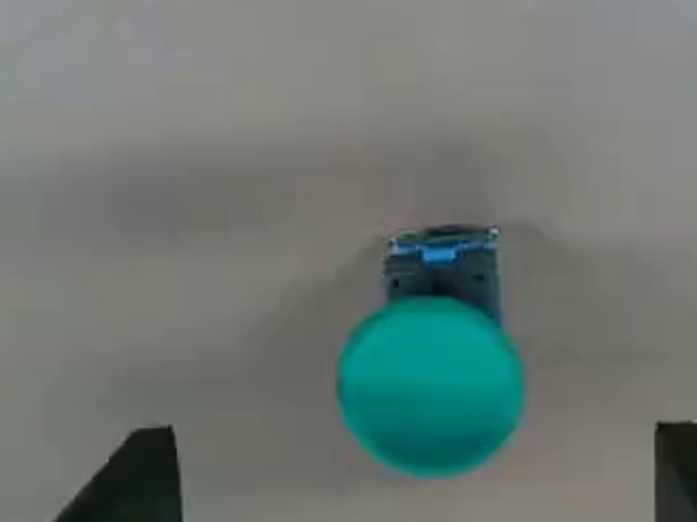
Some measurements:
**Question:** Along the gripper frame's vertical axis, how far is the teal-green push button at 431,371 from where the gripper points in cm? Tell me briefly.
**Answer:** Target offset 0.7 centimeters up.

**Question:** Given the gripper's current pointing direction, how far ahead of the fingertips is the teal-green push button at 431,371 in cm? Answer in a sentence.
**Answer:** The teal-green push button at 431,371 is 1.2 centimeters ahead.

